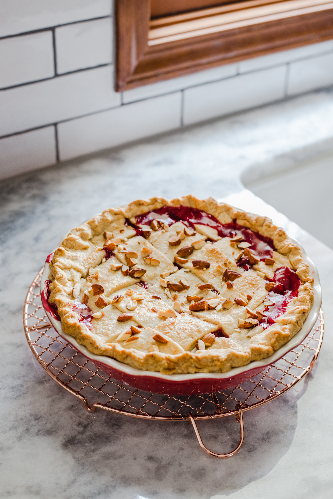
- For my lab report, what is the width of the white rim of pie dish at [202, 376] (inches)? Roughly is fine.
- 9 inches.
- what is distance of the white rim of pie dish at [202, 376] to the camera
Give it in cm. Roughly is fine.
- 69 centimeters.
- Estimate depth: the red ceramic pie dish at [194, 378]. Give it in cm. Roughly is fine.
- 68 centimeters.
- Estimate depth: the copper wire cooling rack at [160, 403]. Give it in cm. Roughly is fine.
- 75 centimeters.
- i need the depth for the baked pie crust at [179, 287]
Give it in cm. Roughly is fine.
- 79 centimeters.
